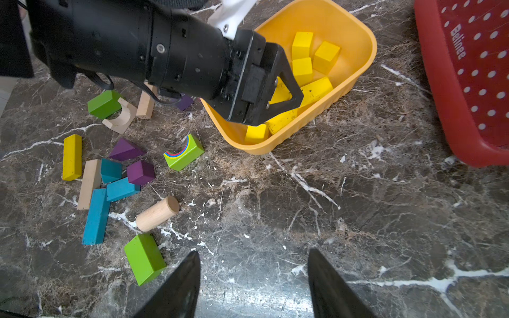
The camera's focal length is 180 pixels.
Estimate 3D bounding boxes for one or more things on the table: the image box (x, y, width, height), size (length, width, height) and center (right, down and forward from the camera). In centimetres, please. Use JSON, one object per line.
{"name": "wooden cylinder", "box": [136, 196, 43, 36], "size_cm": [6.3, 2.7, 3.1], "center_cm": [-15.3, 8.5, 29.1]}
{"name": "green block", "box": [164, 134, 40, 37], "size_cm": [6.1, 3.0, 2.9], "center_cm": [-11.9, -0.9, 31.1]}
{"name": "purple block", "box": [126, 160, 29, 26], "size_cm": [3.3, 3.1, 3.0], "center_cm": [-20.0, 2.6, 31.9]}

